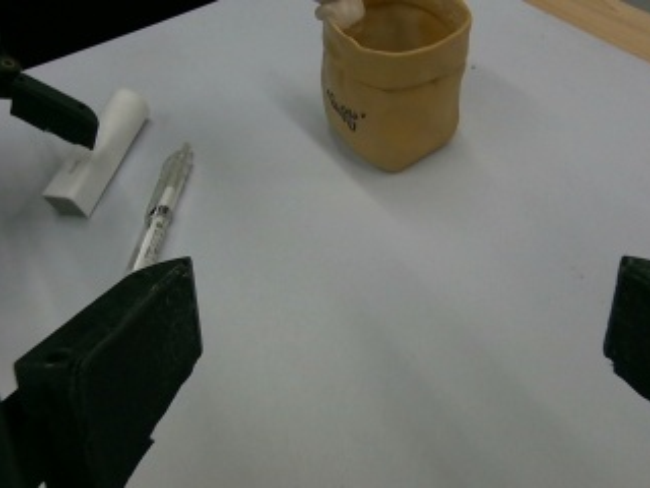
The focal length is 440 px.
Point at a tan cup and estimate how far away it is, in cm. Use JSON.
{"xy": [395, 57], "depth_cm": 20.1}
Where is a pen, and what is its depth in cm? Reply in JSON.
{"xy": [177, 165], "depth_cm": 26.4}
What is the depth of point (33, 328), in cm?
21.5
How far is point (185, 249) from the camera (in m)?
0.238
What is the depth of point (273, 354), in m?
0.200
